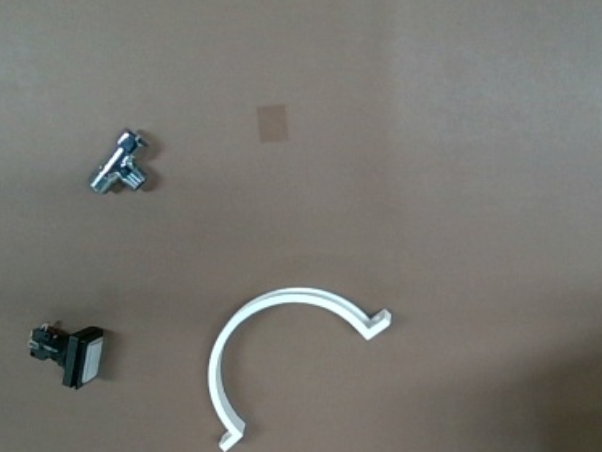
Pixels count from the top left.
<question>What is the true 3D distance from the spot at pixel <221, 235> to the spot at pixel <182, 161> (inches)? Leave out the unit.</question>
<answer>2.8</answer>
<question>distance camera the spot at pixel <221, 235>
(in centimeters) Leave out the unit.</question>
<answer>54.9</answer>
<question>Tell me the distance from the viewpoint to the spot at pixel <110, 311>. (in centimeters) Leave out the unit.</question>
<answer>56.6</answer>
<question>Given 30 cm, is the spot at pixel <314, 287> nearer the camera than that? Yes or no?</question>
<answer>no</answer>
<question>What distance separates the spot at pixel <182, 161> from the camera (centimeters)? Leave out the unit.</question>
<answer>54.1</answer>
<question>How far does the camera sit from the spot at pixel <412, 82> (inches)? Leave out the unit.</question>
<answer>20.5</answer>
